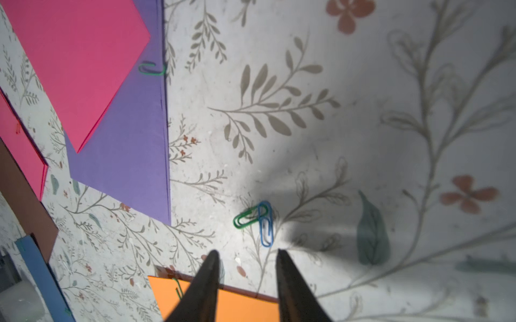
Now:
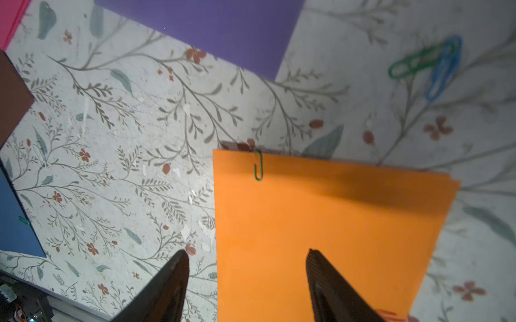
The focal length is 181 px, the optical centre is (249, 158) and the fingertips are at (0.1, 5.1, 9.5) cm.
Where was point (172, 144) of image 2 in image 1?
[130, 264]
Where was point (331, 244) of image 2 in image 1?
out of view
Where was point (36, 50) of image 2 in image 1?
[53, 200]
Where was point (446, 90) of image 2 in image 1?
[276, 238]
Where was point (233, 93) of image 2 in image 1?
[151, 232]
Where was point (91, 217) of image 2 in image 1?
[101, 313]
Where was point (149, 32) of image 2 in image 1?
[100, 193]
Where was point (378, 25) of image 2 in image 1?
[215, 191]
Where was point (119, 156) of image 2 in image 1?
[105, 270]
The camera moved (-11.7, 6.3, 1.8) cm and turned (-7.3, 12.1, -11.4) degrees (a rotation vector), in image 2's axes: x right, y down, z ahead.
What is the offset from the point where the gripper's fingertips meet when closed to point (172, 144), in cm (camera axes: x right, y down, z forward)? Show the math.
Match in image 1: (130, 264)
Lens distortion: small
Corrected for the turn = (130, 264) rotated by (7.3, -12.1, 11.4) degrees = (55, 220)
Shift in x = 55 - 172 = -117 px
Pixels from centre = 55 - 249 = -194 px
Depth = (focal length × move right - pixels from centre × move ahead) / shift = (181 × (-11.7) - (-194) × 1.8) / (-117) = (-2117.7 - (-349.2)) / (-117) = -1768.5 / (-117) = 15.1 cm
Right of the camera = (x - centre x) × depth / focal length = (172 - 249) × 15.1 / 181 = -6.4 cm
Down from the camera = (y - centre y) × depth / focal length = (144 - 158) × 15.1 / 181 = -1.2 cm
From the fingertips = (right, down, depth) - fingertips = (-6.4, -1.2, 15.1) - (0.1, 5.1, 9.5) = (-6.5, -6.3, 5.6) cm
Is that point where the fingertips would close? no
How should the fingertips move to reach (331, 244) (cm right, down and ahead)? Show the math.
Match in image 1: out of view, so can't triangulate
Estimated depth ≈ 13.4 cm
Right of the camera ≈ 6.1 cm
Down from the camera ≈ 6.0 cm
From the fingertips = (right, down, depth) - fingertips = (6.1, 6.0, 13.4) - (0.1, 5.1, 9.5) = (6.0, 0.9, 3.9) cm
Is that point where the fingertips would close? no
